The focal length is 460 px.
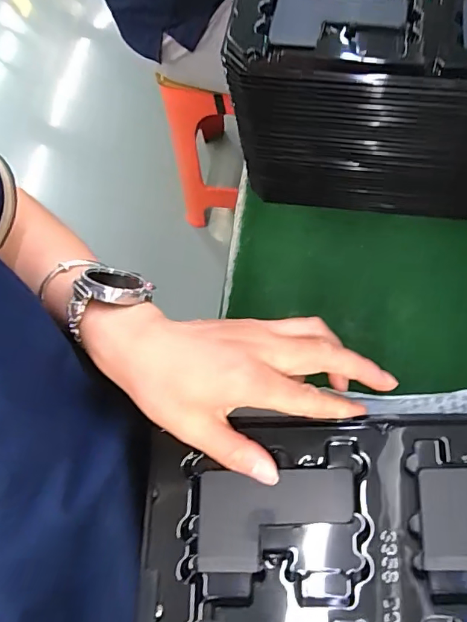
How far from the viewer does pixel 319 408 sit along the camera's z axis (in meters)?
0.28

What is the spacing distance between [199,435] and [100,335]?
9.4 centimetres

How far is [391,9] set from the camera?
0.32m

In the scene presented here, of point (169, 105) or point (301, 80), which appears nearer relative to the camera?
point (301, 80)

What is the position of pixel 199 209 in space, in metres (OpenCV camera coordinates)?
(-0.070, -0.280, 1.280)

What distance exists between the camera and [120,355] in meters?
0.30

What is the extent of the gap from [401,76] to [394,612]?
336 mm

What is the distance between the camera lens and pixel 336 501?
0.923ft

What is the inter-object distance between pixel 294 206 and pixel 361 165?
86 millimetres

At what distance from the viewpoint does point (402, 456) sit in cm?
27.3

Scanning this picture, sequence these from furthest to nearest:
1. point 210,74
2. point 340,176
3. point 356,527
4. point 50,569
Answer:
point 210,74 > point 340,176 > point 356,527 > point 50,569

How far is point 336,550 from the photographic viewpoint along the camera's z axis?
0.28 metres

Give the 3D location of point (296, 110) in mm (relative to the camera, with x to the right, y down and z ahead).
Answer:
(53, -153, 342)

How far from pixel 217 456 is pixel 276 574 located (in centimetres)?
7.7

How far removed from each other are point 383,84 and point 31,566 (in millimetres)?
345

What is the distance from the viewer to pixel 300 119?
0.35 meters

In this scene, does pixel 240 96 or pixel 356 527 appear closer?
pixel 356 527

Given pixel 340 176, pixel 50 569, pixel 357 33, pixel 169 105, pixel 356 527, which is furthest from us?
pixel 169 105

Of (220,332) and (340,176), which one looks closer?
(220,332)

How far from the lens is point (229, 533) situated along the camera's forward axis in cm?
29.2

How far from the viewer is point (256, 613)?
0.27 meters

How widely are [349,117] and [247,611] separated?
1.110 feet

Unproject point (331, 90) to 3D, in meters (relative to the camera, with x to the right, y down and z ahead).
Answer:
(0.074, -0.158, 0.315)
